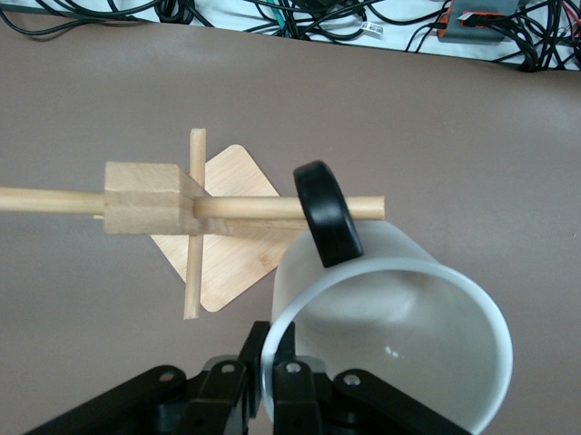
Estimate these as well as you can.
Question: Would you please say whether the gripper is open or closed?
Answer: The gripper is mostly closed, with its fingers pinched together.

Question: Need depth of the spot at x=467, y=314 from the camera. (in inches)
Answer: Around 6.1 inches.

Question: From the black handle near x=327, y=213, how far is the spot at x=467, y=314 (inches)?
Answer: Around 3.3 inches.

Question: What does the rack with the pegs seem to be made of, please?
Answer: The rack seems to be made of light-coloured wood.

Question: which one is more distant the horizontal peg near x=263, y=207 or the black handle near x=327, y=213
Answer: The horizontal peg.

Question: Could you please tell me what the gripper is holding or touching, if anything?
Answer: The rim of a white mug

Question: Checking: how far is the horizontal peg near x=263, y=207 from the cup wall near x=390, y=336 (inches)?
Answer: Around 4.6 inches.

